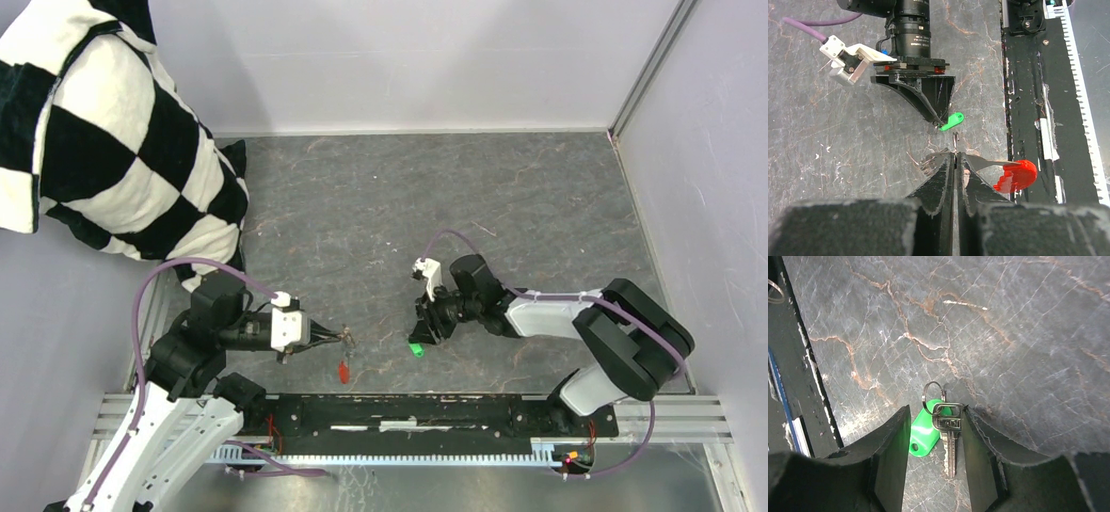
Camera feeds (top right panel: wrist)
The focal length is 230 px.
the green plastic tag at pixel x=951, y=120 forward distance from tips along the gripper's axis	19cm
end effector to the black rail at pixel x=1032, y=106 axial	20cm
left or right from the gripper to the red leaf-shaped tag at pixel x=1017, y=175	right
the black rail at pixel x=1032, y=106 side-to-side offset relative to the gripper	right 13cm
